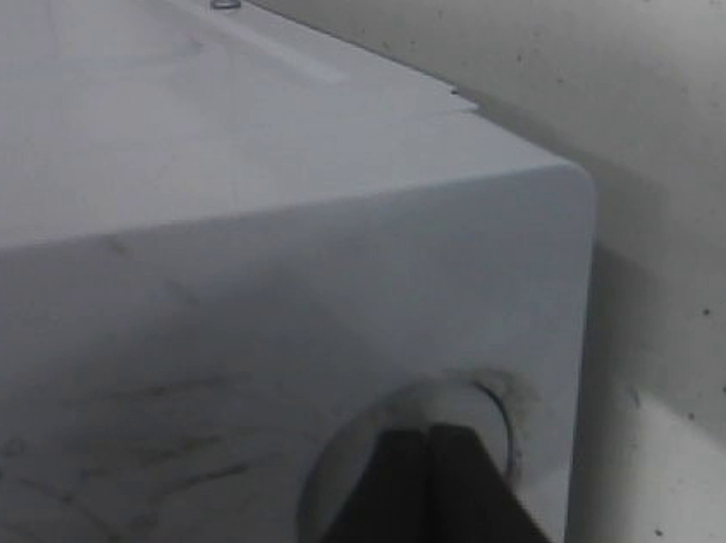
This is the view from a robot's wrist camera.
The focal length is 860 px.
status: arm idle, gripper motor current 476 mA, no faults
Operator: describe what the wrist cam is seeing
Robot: A dark gripper is in front of a scuffed white boxy object with a round feature on its front, next to a pale speckled surface.
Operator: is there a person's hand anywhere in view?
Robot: No, there's no hand in the picture.
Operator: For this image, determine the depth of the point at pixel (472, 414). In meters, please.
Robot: 0.121 m
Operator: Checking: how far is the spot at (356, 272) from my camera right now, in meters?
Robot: 0.105 m
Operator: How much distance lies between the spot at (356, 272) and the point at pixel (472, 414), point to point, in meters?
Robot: 0.031 m
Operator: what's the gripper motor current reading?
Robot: 476 mA
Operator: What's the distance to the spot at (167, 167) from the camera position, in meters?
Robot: 0.110 m
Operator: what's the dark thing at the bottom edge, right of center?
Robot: the gripper's fingers
